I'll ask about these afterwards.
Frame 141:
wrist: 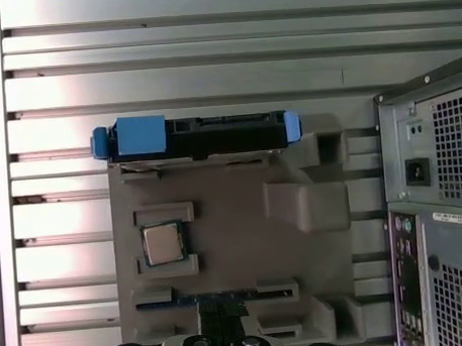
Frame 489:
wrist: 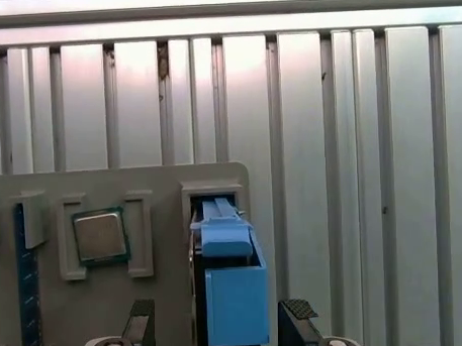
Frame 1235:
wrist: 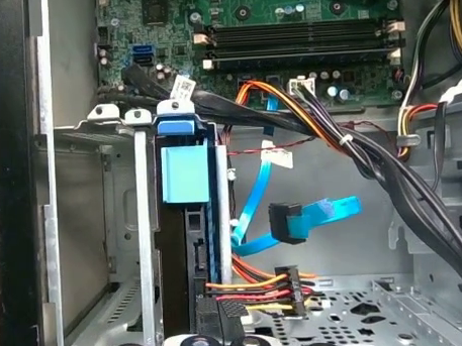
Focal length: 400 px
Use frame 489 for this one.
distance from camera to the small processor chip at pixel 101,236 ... 0.269 m.
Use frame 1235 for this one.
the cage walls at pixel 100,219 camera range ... 0.322 m.
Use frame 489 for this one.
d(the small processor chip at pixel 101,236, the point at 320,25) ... 0.218 m.
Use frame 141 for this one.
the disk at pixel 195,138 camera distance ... 0.222 m.
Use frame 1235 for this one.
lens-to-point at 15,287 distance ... 0.168 m.
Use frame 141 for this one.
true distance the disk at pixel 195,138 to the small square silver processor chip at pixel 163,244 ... 0.159 m.
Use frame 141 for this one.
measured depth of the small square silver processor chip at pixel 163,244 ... 0.352 m.
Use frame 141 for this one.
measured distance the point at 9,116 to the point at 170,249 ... 0.200 m.
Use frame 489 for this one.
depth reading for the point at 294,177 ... 0.301 m.
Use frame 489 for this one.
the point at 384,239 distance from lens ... 0.311 m.
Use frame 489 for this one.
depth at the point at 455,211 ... 0.312 m.
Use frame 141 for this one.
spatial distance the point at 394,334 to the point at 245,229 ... 0.174 m.
